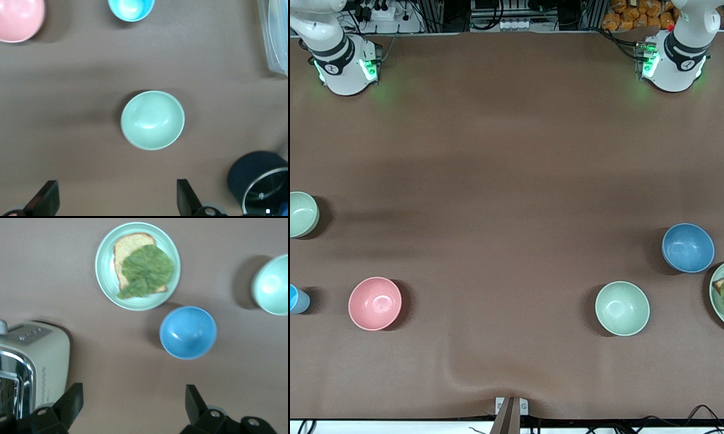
Query: What's the approach distance from the fingertips to the green bowl seen at (153, 120) (cm)?
Result: 31 centimetres
Query: Lateral shift needed to align the end effector with the green bowl seen at (153, 120) (cm)?
Result: Right by 6 centimetres
